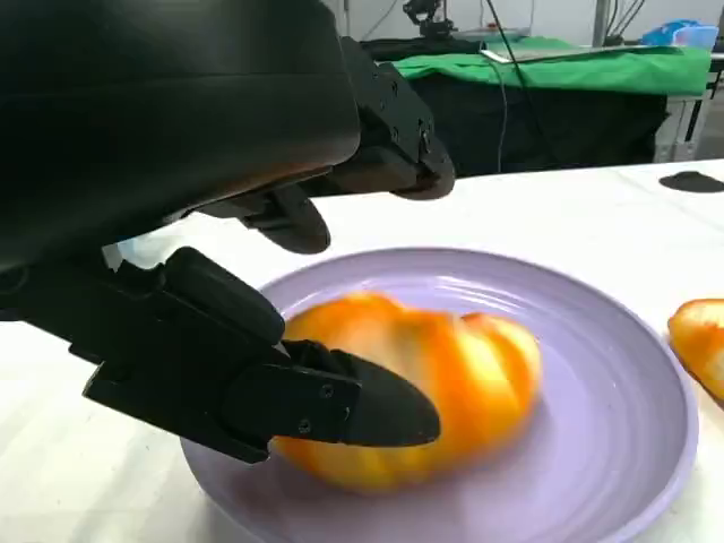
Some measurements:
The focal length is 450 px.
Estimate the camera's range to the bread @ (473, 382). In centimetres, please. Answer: About 14.4 centimetres.
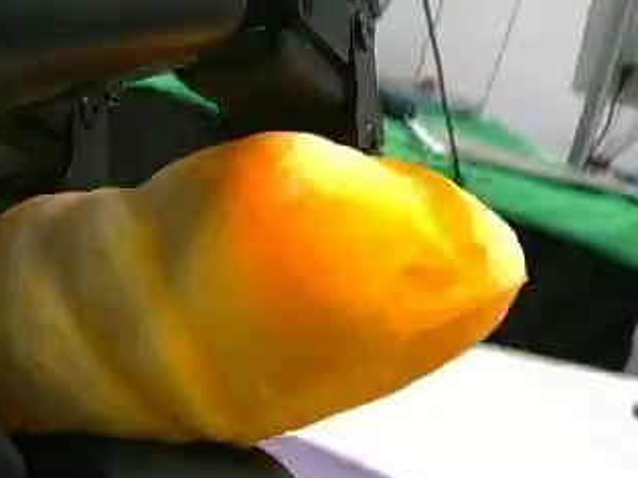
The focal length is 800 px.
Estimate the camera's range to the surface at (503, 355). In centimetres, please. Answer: About 55.8 centimetres.
